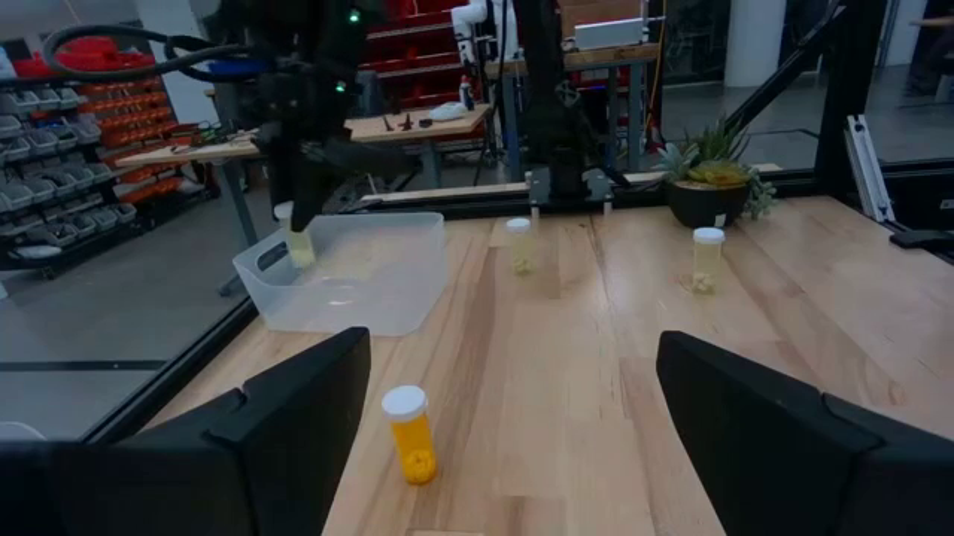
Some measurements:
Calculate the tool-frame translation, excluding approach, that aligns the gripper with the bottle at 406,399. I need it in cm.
left 5.5 cm and down 11.4 cm
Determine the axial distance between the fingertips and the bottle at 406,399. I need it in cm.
approx. 14.7 cm
